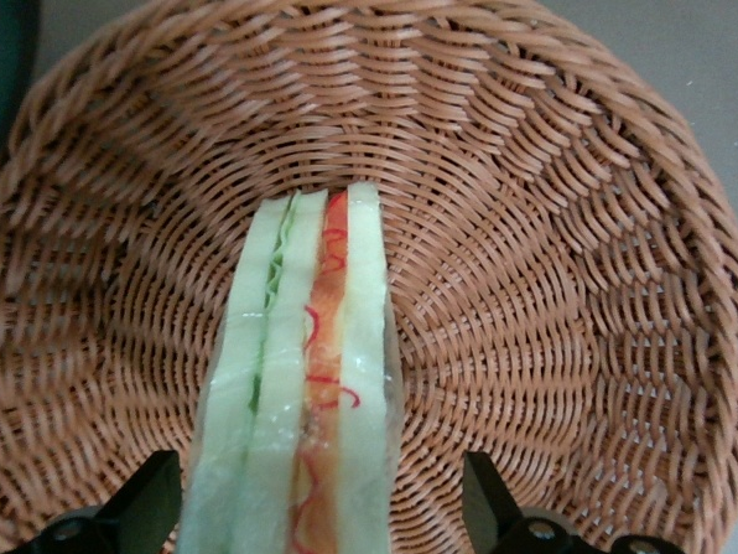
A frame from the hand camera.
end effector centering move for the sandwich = left: 0.4 centimeters and up: 3.0 centimeters
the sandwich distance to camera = 12.7 centimeters
